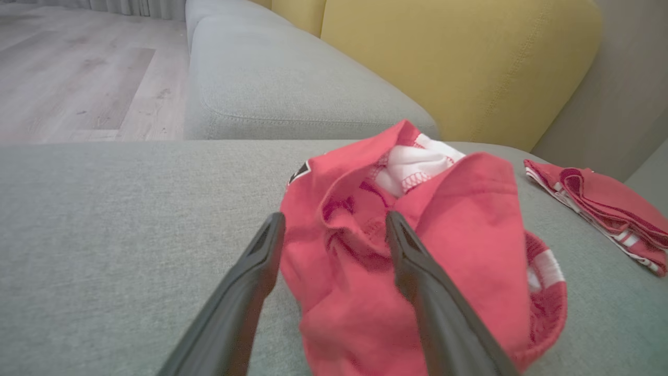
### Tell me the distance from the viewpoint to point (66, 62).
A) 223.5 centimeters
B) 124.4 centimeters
B

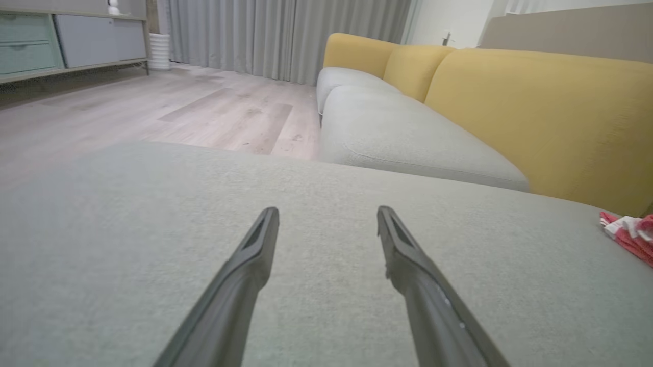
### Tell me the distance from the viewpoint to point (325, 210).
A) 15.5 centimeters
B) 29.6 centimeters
B

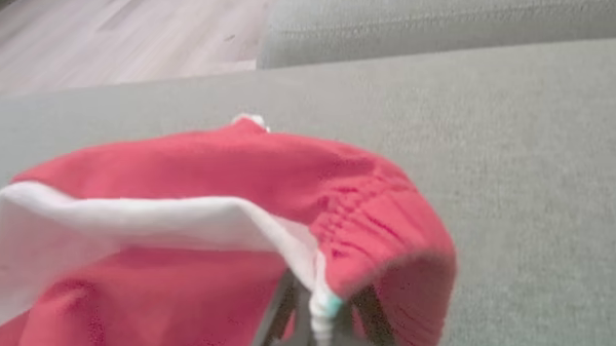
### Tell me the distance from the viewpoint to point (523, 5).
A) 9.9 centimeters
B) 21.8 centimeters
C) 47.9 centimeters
C

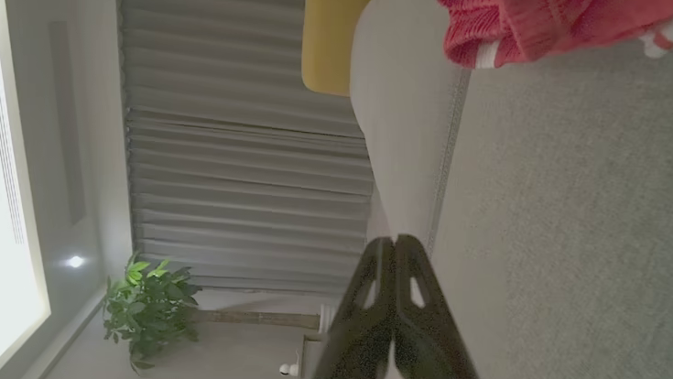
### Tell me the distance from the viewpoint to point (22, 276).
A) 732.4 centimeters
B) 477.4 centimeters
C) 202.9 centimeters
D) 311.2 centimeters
D

